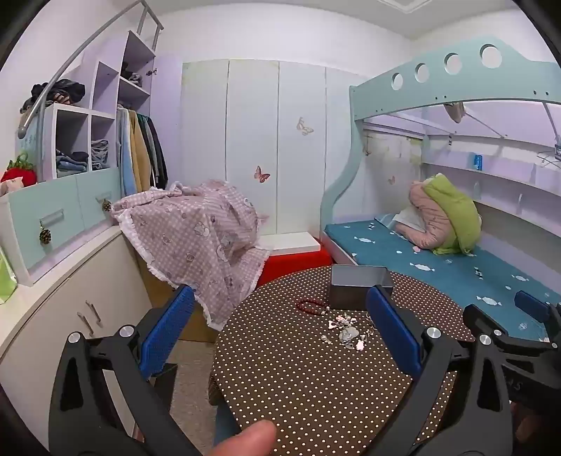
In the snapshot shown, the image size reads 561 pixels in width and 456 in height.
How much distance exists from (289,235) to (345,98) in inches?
49.61

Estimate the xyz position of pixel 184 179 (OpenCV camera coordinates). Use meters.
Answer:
(-0.735, -0.354, 1.498)

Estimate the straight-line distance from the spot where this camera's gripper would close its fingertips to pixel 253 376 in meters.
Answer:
0.260

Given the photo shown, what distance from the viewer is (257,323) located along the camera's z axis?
1.341 ft

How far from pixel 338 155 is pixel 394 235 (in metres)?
0.794

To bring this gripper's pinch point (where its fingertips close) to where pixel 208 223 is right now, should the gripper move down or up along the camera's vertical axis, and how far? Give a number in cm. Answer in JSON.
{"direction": "up", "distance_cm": 4.8}

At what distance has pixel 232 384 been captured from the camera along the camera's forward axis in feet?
0.861

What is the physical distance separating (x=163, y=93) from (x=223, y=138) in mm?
609

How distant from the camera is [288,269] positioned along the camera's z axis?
4.894 feet

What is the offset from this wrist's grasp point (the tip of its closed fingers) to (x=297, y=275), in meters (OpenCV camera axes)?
(0.047, 0.103, 0.462)

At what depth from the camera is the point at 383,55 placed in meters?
1.419

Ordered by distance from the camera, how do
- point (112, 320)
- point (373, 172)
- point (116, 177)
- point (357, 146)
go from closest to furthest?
point (112, 320), point (116, 177), point (357, 146), point (373, 172)

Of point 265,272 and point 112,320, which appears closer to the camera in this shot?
point 112,320

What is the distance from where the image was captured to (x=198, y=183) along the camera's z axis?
153.4cm

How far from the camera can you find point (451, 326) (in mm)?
322

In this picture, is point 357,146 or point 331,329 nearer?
point 331,329

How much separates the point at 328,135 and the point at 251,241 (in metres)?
1.029

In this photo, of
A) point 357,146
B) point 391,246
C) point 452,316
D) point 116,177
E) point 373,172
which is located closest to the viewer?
point 452,316

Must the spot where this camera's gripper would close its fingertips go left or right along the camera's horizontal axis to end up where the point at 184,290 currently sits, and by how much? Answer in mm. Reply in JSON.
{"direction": "left", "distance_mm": 49}

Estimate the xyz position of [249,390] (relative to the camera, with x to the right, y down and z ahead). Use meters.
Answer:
(-0.048, 0.250, 0.255)

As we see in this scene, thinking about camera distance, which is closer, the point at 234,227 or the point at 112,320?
the point at 112,320

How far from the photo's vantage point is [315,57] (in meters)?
1.371

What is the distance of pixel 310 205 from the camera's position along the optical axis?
175.9 centimetres

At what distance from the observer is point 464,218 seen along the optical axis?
107.8cm

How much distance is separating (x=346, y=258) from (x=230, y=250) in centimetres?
74.2

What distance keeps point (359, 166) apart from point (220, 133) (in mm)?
1171

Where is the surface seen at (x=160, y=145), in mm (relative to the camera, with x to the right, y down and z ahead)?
(-873, -587, 1307)
